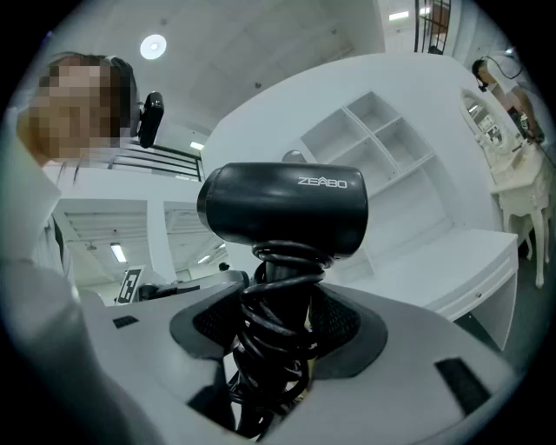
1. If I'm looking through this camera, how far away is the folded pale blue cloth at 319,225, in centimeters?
I can't see the folded pale blue cloth here.
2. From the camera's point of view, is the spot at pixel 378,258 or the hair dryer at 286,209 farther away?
It's the spot at pixel 378,258.
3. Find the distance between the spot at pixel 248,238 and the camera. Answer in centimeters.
Somewhere near 10.2cm.
